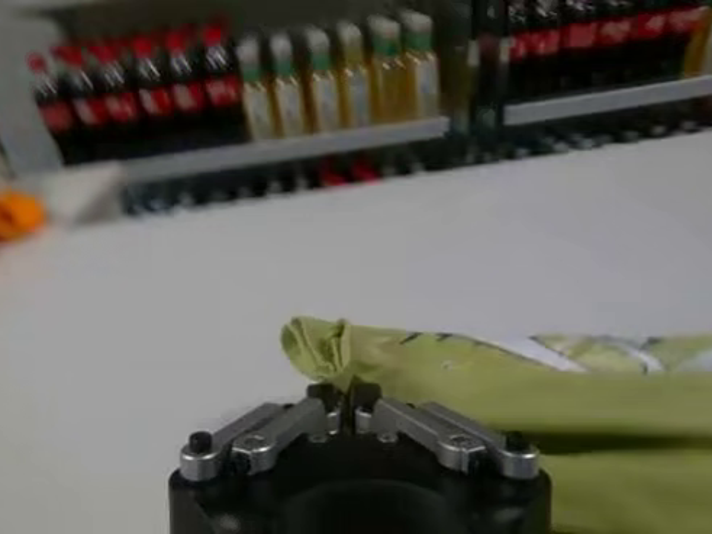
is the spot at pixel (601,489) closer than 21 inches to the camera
Yes.
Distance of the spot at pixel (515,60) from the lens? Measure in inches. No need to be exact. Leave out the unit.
41
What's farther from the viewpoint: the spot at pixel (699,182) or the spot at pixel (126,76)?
spot at pixel (126,76)
